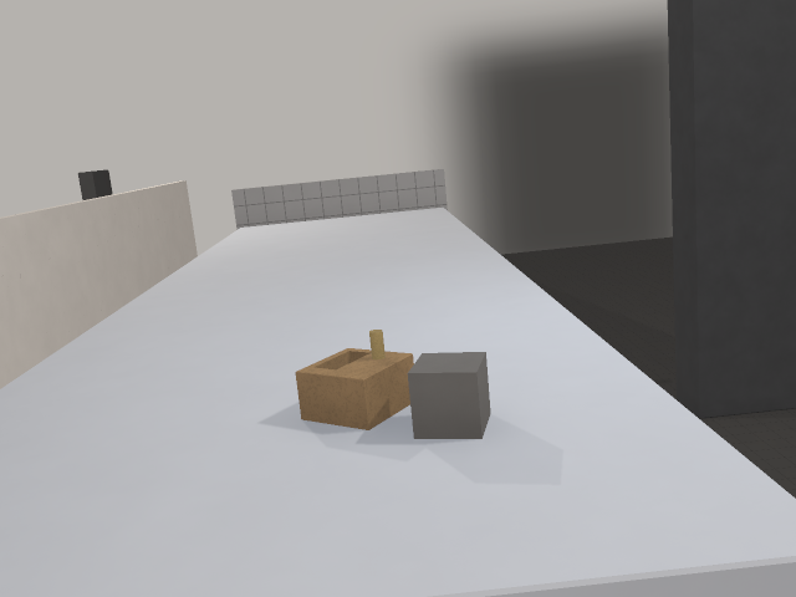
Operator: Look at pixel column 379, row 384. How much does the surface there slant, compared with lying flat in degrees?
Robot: 90 degrees
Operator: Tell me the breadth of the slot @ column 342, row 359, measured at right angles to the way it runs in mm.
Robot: 22 millimetres
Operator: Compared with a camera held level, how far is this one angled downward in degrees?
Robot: 12 degrees
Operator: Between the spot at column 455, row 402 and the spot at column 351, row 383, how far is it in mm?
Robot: 83 millimetres
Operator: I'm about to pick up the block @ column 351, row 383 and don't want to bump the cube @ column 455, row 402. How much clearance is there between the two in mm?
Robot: 24 millimetres
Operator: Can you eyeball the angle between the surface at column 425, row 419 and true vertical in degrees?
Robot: 0 degrees
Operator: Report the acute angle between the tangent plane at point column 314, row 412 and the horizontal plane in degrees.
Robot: 90 degrees
